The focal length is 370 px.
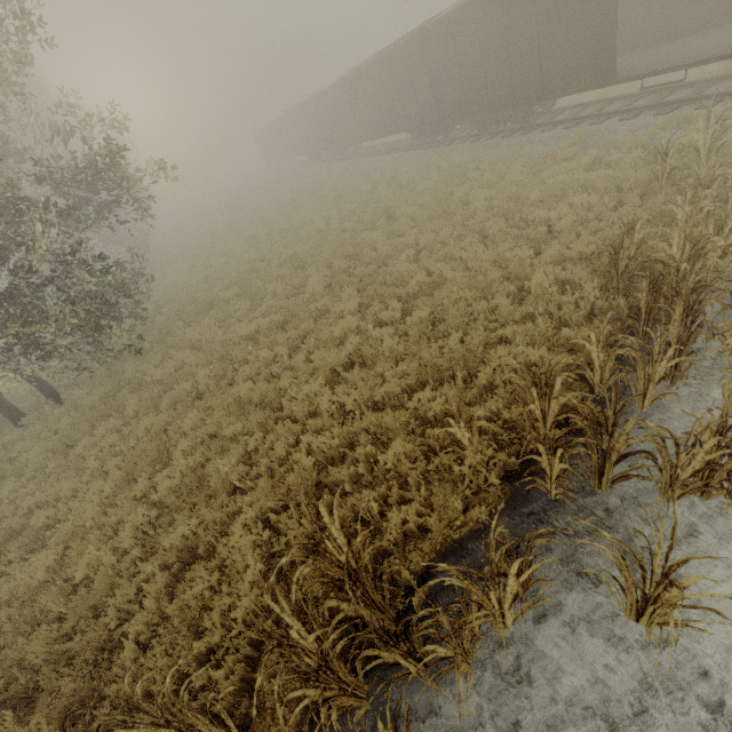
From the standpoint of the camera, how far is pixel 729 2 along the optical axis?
34.4 feet

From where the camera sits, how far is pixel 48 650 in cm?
510

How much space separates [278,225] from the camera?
21.8 meters

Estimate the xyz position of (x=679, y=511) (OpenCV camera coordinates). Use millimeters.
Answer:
(3505, 1628, 4086)

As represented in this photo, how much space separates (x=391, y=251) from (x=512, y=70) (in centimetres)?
853

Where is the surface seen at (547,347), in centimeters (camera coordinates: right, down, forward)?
(322, -33, 649)

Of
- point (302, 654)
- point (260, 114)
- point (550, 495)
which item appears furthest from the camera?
point (260, 114)

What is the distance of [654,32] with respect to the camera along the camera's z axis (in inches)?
477

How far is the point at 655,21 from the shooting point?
1195 centimetres

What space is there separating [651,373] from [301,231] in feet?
55.9

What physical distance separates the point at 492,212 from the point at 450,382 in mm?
6791

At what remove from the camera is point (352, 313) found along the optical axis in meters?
9.67

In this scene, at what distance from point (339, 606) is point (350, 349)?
5.44m

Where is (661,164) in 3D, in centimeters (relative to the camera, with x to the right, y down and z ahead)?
(642, -439, 795)

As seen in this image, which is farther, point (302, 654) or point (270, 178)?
point (270, 178)

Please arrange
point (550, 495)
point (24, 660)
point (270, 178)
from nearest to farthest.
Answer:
point (550, 495) < point (24, 660) < point (270, 178)

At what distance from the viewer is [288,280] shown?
13547mm

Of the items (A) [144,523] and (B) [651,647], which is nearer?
(B) [651,647]

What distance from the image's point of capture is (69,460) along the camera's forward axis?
383 inches

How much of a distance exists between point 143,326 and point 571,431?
18124 millimetres

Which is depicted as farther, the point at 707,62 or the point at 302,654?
the point at 707,62

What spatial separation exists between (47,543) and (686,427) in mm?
11234

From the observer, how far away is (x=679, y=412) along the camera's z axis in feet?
15.9
